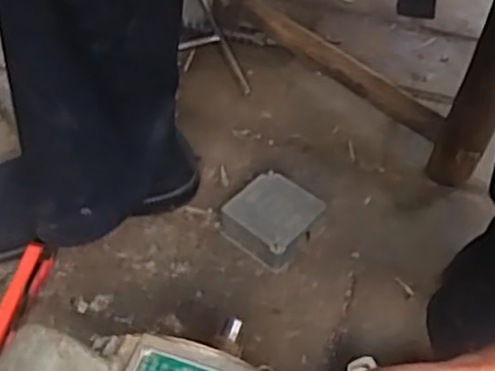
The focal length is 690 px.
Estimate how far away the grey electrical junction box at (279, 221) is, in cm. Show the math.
Edges: (223, 204), (294, 254)
True size ~ 8.0 cm
Size in the image = sqrt((294 - 223)**2 + (254 - 204)**2) = 87 px
Depth = focal length * true size / size in the image = 690 * 8.0 / 87 = 63.4 cm
